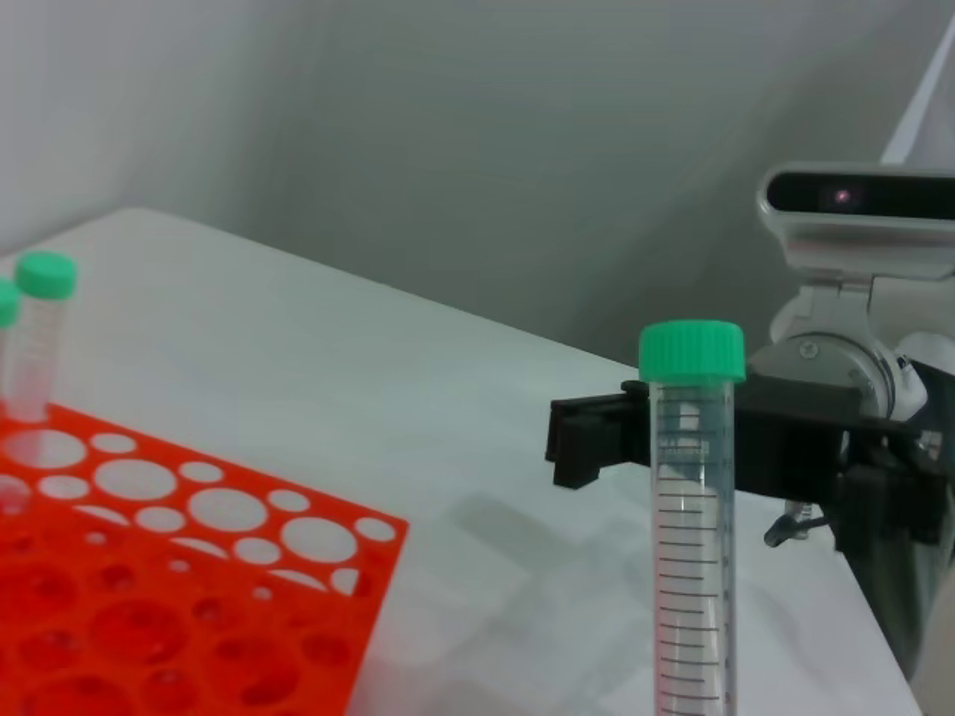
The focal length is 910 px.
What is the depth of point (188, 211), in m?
0.829
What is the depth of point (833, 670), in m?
0.462
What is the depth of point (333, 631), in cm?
31.4
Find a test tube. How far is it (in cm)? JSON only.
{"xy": [45, 272], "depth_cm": 33.6}
